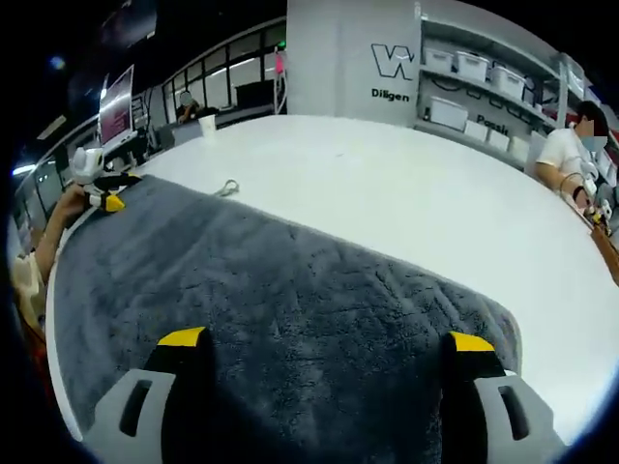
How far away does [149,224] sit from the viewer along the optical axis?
19.9cm

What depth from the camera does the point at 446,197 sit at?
253 millimetres

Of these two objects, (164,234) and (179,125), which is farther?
(179,125)

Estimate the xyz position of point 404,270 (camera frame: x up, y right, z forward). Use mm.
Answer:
(-23, 67, 150)

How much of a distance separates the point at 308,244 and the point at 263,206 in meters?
0.090

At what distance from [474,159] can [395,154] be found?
325 mm

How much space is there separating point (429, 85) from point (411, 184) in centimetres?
235.1

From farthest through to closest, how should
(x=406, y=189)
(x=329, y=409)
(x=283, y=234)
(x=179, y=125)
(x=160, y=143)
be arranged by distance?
1. (x=160, y=143)
2. (x=179, y=125)
3. (x=406, y=189)
4. (x=283, y=234)
5. (x=329, y=409)

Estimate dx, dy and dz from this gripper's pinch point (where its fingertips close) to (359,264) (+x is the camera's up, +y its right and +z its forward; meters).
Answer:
(0.037, 0.019, 0.028)

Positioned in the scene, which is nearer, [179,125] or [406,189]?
[406,189]

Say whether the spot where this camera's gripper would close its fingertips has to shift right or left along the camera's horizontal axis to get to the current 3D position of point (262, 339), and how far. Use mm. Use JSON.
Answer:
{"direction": "left", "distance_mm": 45}

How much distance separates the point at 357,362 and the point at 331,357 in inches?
0.59

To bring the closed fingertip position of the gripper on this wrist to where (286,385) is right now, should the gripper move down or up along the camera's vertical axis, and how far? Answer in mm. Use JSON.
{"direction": "down", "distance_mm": 21}

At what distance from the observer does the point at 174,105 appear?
12.056 feet

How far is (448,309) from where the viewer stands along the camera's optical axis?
0.119m

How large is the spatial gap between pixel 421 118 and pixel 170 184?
8.066 ft

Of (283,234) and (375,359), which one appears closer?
(375,359)

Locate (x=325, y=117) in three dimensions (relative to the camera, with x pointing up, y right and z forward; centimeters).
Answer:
(58.2, 2.7, 84.2)

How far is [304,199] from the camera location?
0.238 m

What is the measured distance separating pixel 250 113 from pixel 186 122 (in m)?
1.016

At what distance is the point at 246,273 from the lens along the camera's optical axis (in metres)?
0.147

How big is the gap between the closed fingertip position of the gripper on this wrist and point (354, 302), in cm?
1.9

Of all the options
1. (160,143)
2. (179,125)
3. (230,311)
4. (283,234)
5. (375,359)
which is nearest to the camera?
(375,359)

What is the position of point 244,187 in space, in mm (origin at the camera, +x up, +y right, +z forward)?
(76, -108, 271)

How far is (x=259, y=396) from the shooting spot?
0.081m

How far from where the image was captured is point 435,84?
4.919 feet

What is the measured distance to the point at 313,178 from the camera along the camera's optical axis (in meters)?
0.284
